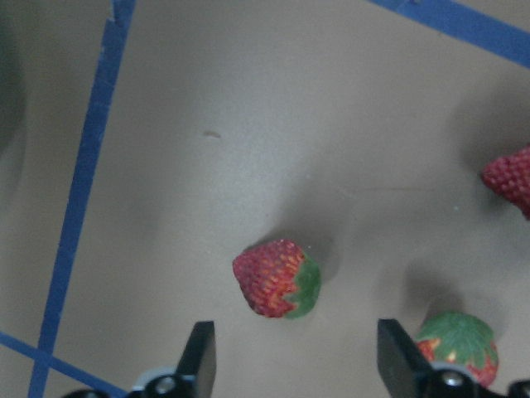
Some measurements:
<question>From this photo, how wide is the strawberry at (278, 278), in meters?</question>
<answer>0.031 m</answer>
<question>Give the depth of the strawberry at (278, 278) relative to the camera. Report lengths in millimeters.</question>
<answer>148 mm</answer>
